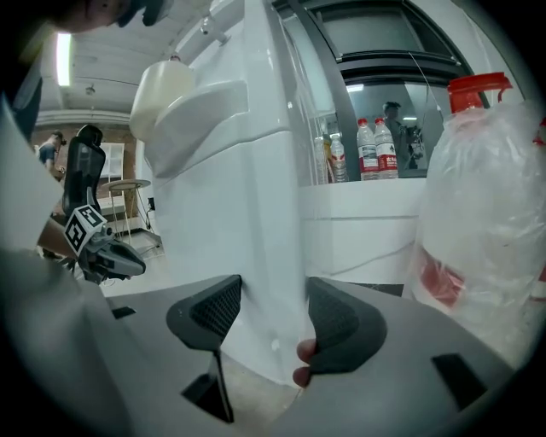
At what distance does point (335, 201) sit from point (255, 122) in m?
0.301

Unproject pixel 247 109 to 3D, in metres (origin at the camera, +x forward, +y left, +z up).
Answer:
(0.083, 0.020, 0.079)

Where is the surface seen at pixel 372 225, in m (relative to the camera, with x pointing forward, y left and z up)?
(0.282, -0.250, -0.033)

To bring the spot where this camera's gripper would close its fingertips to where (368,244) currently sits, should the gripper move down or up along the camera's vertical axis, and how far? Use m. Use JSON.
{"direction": "down", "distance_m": 0.030}

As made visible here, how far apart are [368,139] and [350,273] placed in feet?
1.401

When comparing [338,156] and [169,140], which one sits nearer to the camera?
[169,140]

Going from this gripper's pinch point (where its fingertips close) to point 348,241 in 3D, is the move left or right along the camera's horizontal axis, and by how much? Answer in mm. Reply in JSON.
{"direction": "right", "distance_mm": 206}

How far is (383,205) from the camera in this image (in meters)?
0.265

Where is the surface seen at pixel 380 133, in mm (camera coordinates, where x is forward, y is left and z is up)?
(318, -352, 263)

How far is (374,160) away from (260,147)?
43.8cm

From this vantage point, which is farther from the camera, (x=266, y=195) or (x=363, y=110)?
(x=363, y=110)

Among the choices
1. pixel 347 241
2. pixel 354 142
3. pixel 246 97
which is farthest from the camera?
pixel 354 142

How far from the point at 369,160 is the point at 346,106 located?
35.4cm

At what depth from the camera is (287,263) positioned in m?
0.087

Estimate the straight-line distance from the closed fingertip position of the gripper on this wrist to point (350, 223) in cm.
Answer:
29.0

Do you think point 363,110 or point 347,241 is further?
point 363,110

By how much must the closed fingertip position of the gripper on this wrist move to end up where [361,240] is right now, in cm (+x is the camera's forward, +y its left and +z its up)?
(19.2, -23.5, -1.9)

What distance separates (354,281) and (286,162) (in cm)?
39.4

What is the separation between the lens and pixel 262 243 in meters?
0.093

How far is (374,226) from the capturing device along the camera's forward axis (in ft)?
0.916

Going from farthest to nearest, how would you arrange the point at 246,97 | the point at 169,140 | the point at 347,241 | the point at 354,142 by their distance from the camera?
1. the point at 354,142
2. the point at 347,241
3. the point at 169,140
4. the point at 246,97

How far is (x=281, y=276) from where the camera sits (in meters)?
0.089

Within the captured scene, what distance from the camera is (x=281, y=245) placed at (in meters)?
0.087

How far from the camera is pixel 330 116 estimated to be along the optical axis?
1.817 feet

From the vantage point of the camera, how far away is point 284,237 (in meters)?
0.086

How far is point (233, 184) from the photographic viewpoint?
0.097 m

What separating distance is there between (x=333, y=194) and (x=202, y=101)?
1.084 feet
